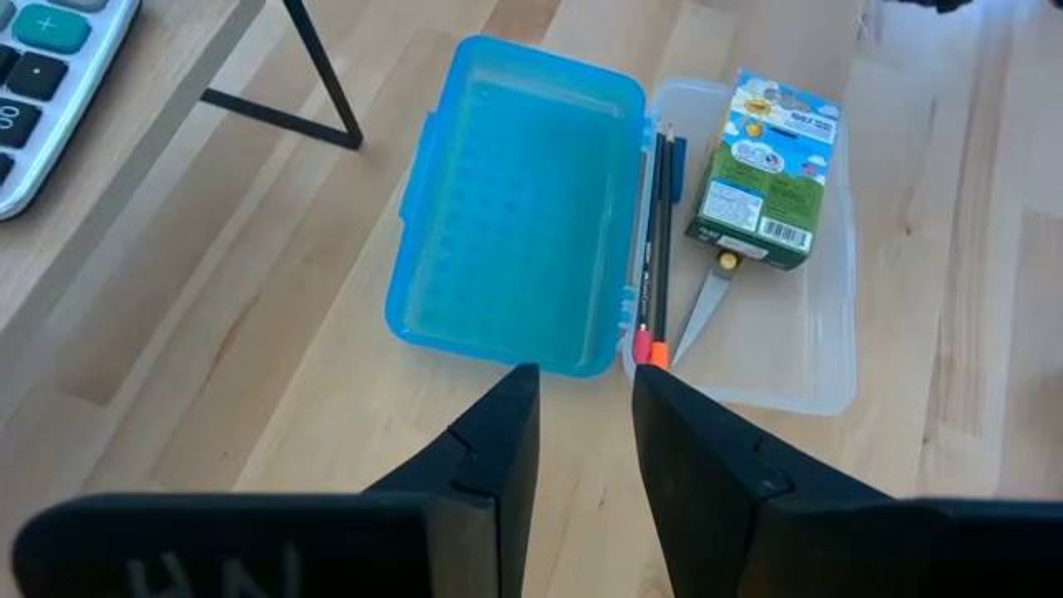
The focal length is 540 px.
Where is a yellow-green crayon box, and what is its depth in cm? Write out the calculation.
Position in the image: (766, 175)
Opposite edges: (712, 152), (822, 189)
Apparent span = √((822 - 712)² + (189 - 152)²) = 116 px
Real span ≈ 7.3 cm
Distance from the camera = focal length · real span / apparent span = 540 · 7.3 / 116 = 34.0 cm
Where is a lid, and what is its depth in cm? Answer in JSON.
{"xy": [522, 190], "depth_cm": 36.5}
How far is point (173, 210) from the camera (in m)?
0.362
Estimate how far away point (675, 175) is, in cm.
37.3
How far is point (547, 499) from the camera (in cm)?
31.0
